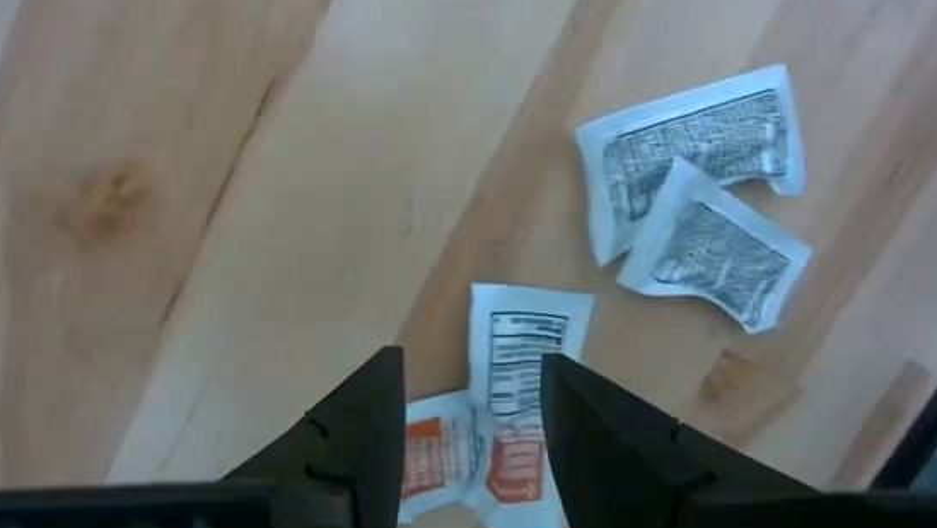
Input: The small white packet seen at (715,255) would fall on which page of a book spread, left or right, if the image is printed as-is?
Output: right
Input: If the camera image were mistakenly flipped horizontally, would the small white packet seen at (715,255) appear to the right or left of the gripper?
Output: left
Input: Would shoving the white printed packet seen at (722,125) leftward bring it closer to the middle of the picture?
Output: yes
